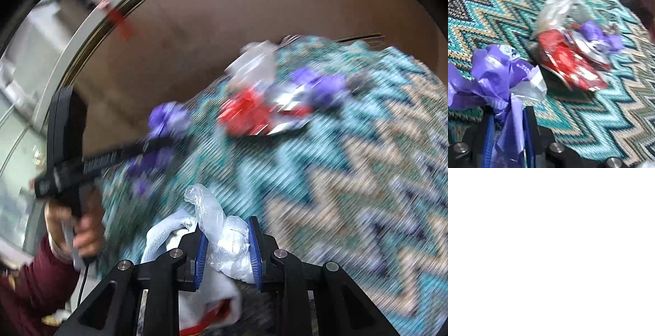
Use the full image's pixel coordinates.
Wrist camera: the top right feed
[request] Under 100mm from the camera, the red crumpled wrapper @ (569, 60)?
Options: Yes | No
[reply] No
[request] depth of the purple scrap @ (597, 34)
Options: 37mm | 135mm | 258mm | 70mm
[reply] 258mm
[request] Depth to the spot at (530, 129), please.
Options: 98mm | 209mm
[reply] 98mm
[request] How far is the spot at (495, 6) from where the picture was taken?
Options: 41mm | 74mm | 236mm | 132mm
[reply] 236mm
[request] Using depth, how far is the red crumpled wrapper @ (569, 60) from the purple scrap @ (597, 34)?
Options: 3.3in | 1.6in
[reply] 3.3in
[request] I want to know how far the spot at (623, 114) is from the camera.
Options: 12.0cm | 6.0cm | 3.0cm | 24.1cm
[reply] 24.1cm
